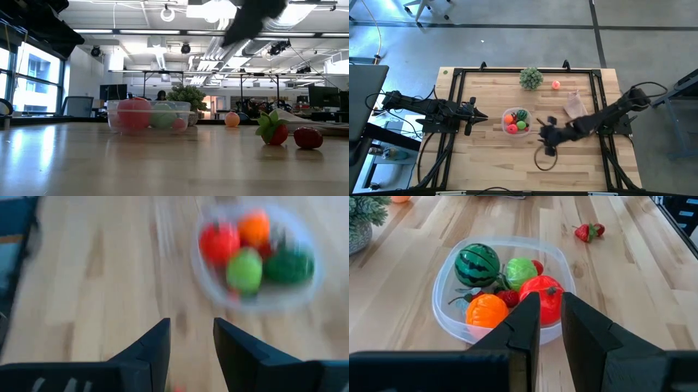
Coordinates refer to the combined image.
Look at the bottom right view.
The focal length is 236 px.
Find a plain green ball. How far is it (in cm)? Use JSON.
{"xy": [522, 272], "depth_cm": 30.8}
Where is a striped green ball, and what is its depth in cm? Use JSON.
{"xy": [477, 267], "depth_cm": 30.5}
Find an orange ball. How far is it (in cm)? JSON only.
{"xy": [487, 311], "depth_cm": 25.7}
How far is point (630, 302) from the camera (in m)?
0.36
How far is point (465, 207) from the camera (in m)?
0.52
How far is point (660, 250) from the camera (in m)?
0.47
